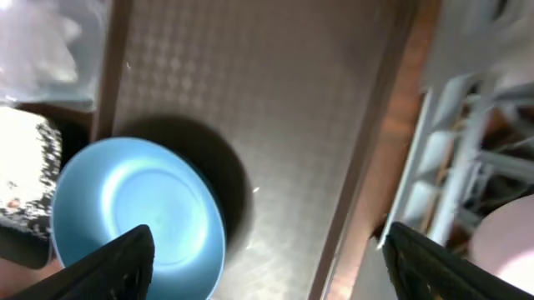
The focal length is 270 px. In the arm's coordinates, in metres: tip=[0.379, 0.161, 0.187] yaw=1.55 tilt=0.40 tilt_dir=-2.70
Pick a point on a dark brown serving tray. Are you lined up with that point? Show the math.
Dark brown serving tray: pixel (275, 99)
Spot straight below the gripper: (299, 169)
Offset right in the image: about -0.025 m
Offset up in the image: about 0.071 m
Image right, in the arm's axes = (cos(yaw), sin(yaw)) = (cos(1.55), sin(1.55)) = (0.021, 1.000)
Image up, in the arm's axes = (-sin(yaw), cos(yaw)) = (-1.000, 0.021)
Move = offset right * image right + offset up * image up = -0.025 * (0.021, 1.000) + 0.071 * (-1.000, 0.021) = (-0.072, -0.024) m
New position = tip + move = (0.379, 0.161) + (-0.072, -0.024) = (0.307, 0.137) m
Length of the move = sqrt((-0.072)^2 + (-0.024)^2) = 0.076 m
Lined up (within 0.02 m)? 0.076 >= 0.02, so no
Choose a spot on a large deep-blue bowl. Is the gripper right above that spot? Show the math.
Large deep-blue bowl: pixel (125, 207)
Spot straight below the gripper: (299, 169)
Offset right in the image: about -0.207 m
Offset up in the image: about -0.054 m
Image right, in the arm's axes = (cos(yaw), sin(yaw)) = (cos(1.55), sin(1.55)) = (0.021, 1.000)
Image up, in the arm's axes = (-sin(yaw), cos(yaw)) = (-1.000, 0.021)
Move = offset right * image right + offset up * image up = -0.207 * (0.021, 1.000) + (-0.054) * (-1.000, 0.021) = (0.050, -0.208) m
New position = tip + move = (0.379, 0.161) + (0.050, -0.208) = (0.429, -0.047) m
Length of the move = sqrt(0.050^2 + (-0.208)^2) = 0.214 m
Lined up (within 0.02 m)? 0.214 >= 0.02, so no
